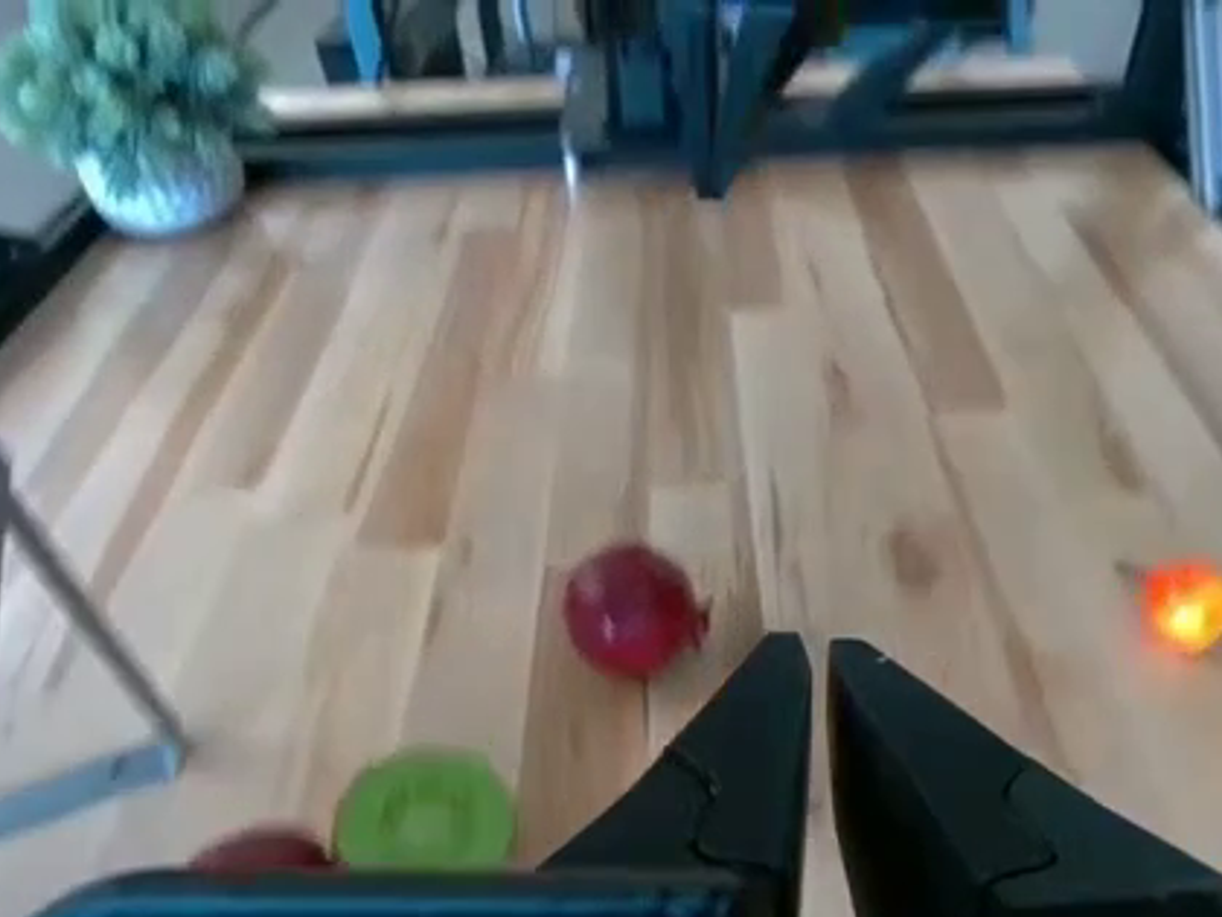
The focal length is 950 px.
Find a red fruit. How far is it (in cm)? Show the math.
Location: (635, 612)
Opposite edges: (594, 554), (665, 664)
Apparent size = sqrt((665 - 594)^2 + (664 - 554)^2) = 131 px
Real size: about 4.7 cm
Depth = focal length * real size / apparent size = 950 * 4.7 / 131 = 34.1 cm
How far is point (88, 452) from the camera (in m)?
0.456
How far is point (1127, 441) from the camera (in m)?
0.441
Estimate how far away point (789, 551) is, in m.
0.396
